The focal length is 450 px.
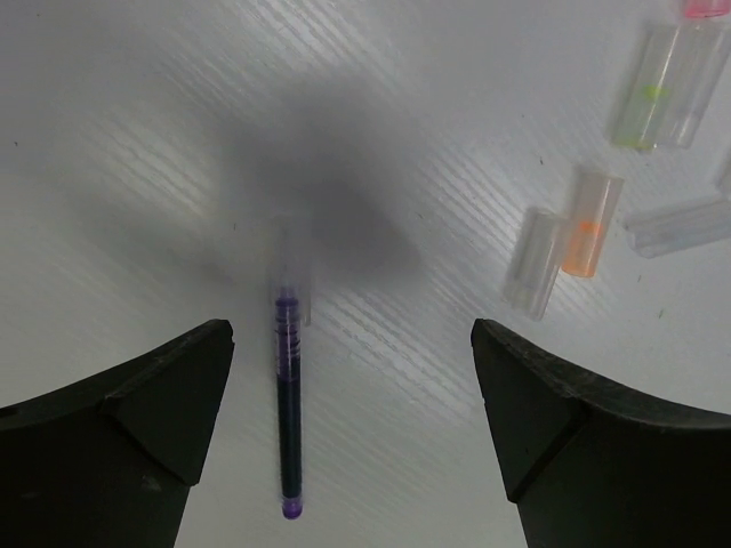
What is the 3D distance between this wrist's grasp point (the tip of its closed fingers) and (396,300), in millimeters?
32

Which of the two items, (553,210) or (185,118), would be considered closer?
(185,118)

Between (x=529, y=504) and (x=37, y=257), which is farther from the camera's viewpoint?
(x=37, y=257)

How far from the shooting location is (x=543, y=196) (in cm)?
16.6

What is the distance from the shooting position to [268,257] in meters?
0.163

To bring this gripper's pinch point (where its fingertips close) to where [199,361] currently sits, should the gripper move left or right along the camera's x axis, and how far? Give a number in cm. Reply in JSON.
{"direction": "left", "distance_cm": 4.1}

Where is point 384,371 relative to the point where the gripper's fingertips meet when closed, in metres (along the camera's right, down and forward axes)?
(0.012, 0.022, 0.037)

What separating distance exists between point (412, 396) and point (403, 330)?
0.033m

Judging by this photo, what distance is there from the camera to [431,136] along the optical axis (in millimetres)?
154

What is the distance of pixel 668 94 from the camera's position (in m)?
0.157

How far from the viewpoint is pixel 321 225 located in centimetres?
16.1

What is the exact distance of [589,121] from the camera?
158 mm

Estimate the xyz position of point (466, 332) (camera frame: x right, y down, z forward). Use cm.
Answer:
(4.0, 2.2, 18.4)

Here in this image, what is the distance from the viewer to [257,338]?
175mm

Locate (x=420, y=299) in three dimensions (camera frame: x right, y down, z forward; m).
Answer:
(0.021, 0.008, 0.177)

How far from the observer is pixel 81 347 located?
0.552 feet

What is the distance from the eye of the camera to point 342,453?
0.657ft

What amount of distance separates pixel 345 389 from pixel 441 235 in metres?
0.076

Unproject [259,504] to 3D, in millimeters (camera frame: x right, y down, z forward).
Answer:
(-51, 104, 206)

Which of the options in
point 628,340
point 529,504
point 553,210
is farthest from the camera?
point 628,340

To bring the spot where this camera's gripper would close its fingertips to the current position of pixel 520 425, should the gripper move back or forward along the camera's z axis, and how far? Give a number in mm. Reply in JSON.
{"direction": "back", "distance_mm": 43}

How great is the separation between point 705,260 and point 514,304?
0.083 metres

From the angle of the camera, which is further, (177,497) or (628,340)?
(628,340)

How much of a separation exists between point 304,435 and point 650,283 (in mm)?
160

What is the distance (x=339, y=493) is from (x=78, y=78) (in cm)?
19.4

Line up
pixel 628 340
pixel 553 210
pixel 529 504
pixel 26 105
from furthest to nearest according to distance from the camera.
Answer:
pixel 628 340 → pixel 553 210 → pixel 26 105 → pixel 529 504

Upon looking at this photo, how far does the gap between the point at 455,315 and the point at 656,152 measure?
96mm
